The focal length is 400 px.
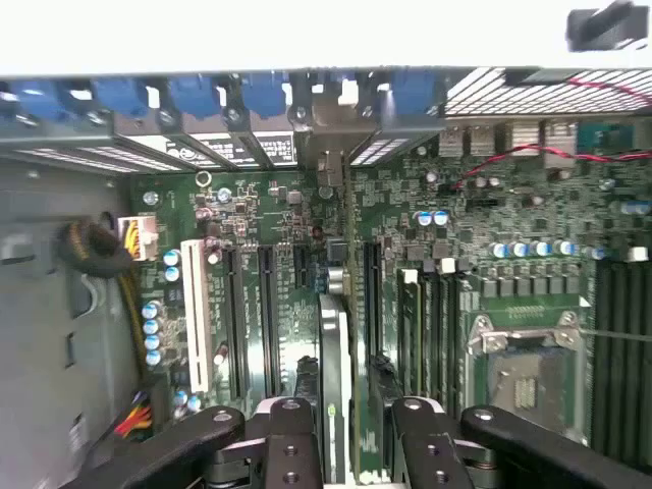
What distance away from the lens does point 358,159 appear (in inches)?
7.70

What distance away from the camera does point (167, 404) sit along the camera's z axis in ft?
0.759

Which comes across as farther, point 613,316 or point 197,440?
point 613,316

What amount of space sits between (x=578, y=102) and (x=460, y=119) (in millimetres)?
51

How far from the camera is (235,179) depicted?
231 millimetres

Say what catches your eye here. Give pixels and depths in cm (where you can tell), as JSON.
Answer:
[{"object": "gpu", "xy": [337, 346]}, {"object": "motherboard", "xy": [510, 275], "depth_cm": 24.4}]

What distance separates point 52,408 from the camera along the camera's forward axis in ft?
0.536

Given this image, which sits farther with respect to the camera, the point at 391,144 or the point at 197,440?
the point at 391,144

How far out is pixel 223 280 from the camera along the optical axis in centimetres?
23.1

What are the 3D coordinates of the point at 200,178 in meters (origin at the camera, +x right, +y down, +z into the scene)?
(-0.072, -0.040, 0.229)

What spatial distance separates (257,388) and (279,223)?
0.329ft

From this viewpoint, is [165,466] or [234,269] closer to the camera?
[165,466]

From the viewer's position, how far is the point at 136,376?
0.772ft

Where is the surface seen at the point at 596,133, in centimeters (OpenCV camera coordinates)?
(15.9, -6.7, 23.2)

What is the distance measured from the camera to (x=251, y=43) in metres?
0.081

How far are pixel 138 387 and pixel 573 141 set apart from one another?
0.887 feet

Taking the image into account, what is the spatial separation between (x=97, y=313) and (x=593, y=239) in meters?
0.286

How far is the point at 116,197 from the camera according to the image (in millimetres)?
222
